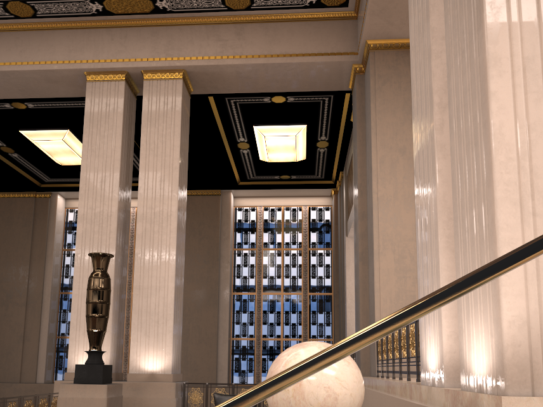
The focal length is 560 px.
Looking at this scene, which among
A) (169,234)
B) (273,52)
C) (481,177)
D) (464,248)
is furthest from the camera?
(273,52)

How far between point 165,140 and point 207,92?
5.32 feet

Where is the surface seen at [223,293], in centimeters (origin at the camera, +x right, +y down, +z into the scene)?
(-137, 258, 1578)

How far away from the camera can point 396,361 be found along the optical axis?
7858 mm

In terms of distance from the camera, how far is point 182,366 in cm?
1517

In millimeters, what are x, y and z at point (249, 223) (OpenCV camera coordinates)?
(-662, 610, 16945)

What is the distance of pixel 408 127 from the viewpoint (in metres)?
8.88

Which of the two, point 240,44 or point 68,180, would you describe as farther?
point 68,180

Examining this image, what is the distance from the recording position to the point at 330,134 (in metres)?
13.2

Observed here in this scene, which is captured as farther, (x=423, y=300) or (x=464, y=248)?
(x=464, y=248)

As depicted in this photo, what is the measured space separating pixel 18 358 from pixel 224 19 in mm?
11262

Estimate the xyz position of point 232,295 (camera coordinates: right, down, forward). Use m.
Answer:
(-1.15, 2.70, 16.33)

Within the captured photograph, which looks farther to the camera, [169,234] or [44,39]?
[44,39]

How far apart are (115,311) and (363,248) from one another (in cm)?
424

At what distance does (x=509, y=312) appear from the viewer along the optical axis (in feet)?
8.03

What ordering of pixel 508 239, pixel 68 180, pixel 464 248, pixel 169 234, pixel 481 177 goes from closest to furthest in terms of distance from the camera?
pixel 508 239 < pixel 481 177 < pixel 464 248 < pixel 169 234 < pixel 68 180

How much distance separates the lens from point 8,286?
16.1m

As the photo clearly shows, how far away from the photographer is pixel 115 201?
9549mm

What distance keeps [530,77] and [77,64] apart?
350 inches

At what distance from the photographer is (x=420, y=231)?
4.19m

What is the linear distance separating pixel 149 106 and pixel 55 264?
8516 mm

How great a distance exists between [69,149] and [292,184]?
616 cm

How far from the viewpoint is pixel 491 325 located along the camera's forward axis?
2.56 m
